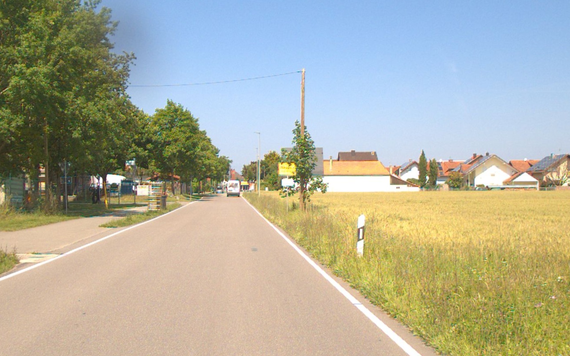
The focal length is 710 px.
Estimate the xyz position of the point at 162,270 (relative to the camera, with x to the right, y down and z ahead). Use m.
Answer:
(-2.31, 1.68, 13.35)

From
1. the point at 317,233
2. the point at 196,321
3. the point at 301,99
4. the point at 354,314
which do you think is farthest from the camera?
the point at 301,99

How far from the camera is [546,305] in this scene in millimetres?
7533

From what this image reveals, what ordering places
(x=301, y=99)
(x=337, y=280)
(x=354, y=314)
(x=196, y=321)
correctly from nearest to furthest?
1. (x=196, y=321)
2. (x=354, y=314)
3. (x=337, y=280)
4. (x=301, y=99)

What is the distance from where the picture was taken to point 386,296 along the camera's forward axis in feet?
31.5

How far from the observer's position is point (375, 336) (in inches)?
299

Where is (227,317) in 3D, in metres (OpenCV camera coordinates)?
(-0.69, 1.60, 8.49)

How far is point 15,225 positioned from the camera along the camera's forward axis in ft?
88.3

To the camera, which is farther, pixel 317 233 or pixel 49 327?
pixel 317 233

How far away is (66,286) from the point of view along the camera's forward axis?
11076 millimetres

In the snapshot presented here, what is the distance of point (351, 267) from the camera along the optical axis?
1246cm

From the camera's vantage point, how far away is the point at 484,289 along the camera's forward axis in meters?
8.58

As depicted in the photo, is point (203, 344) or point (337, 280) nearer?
point (203, 344)

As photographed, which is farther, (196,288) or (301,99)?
(301,99)

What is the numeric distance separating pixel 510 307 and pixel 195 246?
1242 centimetres

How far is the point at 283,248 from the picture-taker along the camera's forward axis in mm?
19020

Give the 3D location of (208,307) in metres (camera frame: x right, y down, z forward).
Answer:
(-1.01, 1.63, 9.35)

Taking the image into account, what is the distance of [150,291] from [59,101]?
85.0 feet

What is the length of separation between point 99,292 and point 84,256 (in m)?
5.82

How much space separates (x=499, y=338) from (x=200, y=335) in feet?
9.81

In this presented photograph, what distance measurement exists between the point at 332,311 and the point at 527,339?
2.79 metres

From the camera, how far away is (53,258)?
15.7 m

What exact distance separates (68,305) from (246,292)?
2.78 metres
